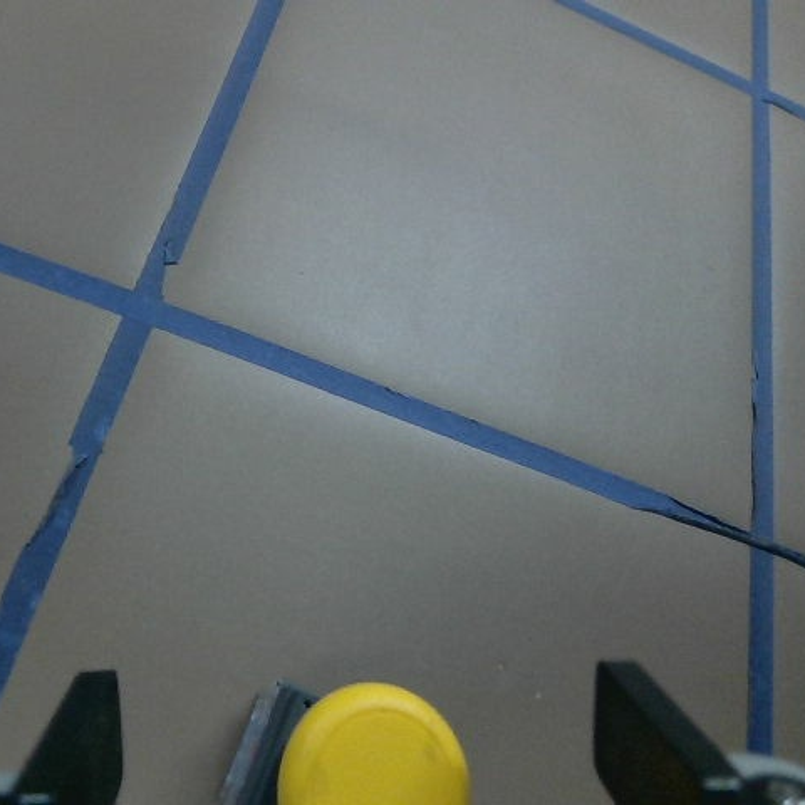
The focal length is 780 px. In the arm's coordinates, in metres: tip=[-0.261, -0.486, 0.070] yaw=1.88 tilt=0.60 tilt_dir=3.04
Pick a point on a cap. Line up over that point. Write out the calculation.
Cap: at (359, 742)
Spot straight below the gripper: (350, 683)
Gap right in the picture ≈ -0.001 m
Gap up in the picture ≈ -0.011 m
Picture right, in the arm's axes = (cos(yaw), sin(yaw)) = (cos(1.88), sin(1.88)) = (-0.304, 0.953)
Picture up, in the arm's axes = (-sin(yaw), cos(yaw)) = (-0.953, -0.304)
Move = gap right × picture right + gap up × picture up = -0.001 × (-0.304, 0.953) + (-0.011) × (-0.953, -0.304) = (0.011, 0.002) m
Target = tip + move = (-0.261, -0.486) + (0.011, 0.002) = (-0.250, -0.484) m
Distance to move = √(0.011² + 0.002²) = 0.011 m
Lined up to begin with (within 0.02 m)? 0.011 < 0.02, so yes
